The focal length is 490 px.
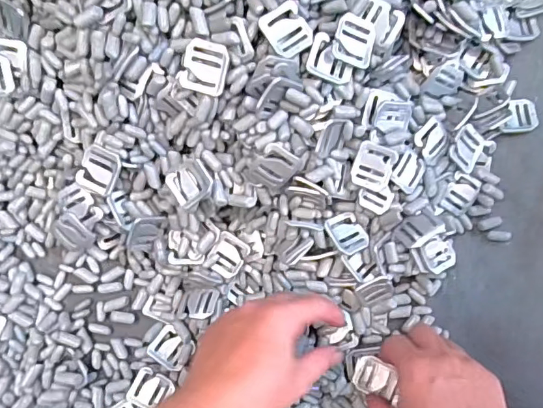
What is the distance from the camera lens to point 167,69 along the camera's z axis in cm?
35.6

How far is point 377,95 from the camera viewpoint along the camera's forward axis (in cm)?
36.8

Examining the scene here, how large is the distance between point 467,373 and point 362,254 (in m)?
0.121

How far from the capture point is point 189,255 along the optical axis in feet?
1.364

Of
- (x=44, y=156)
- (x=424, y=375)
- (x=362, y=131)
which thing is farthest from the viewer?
(x=44, y=156)

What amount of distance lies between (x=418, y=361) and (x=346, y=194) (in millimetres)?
138

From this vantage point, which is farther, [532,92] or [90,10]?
[532,92]

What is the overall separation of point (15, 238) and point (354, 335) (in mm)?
302

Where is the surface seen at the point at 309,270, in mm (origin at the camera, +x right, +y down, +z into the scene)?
(32, 55, 404)

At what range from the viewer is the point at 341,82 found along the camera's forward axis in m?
0.359

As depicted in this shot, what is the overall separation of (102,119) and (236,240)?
0.143 metres

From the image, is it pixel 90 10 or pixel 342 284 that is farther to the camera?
pixel 342 284

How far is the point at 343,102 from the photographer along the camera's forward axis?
0.370m

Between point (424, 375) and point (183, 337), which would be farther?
point (183, 337)

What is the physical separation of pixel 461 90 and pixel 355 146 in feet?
0.374

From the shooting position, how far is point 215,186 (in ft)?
1.245

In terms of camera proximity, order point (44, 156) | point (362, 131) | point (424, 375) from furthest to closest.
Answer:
point (44, 156), point (362, 131), point (424, 375)

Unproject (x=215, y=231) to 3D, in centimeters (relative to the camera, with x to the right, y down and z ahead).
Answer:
(-4.7, 2.3, 41.6)

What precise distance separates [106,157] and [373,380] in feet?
0.915

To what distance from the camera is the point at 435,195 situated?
0.398 m

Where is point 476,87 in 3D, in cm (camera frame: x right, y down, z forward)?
(17.8, -10.1, 41.9)

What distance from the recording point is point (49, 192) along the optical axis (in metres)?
0.423

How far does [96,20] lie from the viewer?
0.349 m
